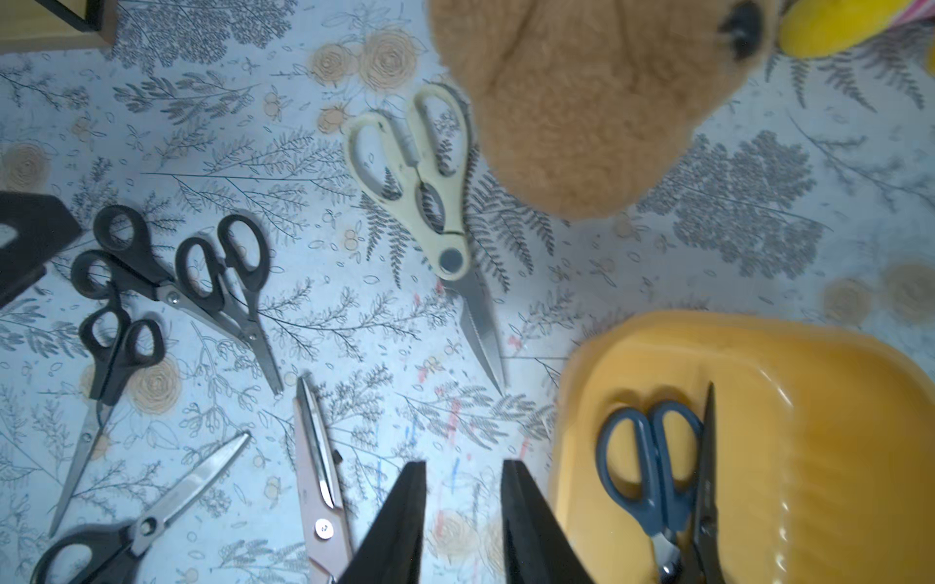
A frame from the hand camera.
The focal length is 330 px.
How far must the jaws travel forward to reach the level of the dark blue-handled scissors at pixel (649, 454)?
(a) 13.7 cm
(b) 6.8 cm
(c) 27.3 cm
(d) 3.4 cm
b
The gripper needs to line up with the dark blue-handled scissors at pixel (649, 454); what side-to-side move does that take?
(a) right by 10.7 cm
(b) left by 10.7 cm
a
